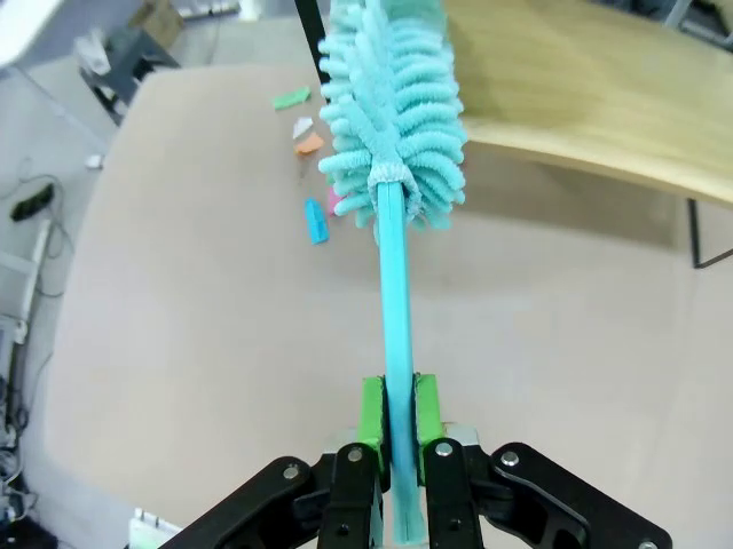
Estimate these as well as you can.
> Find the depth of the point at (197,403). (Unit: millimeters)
418
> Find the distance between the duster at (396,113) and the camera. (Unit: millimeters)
152
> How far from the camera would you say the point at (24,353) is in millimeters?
1430
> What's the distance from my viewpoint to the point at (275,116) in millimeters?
488
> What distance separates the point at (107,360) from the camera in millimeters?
441
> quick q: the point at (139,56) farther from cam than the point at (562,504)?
Yes.
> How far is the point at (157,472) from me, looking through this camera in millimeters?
404
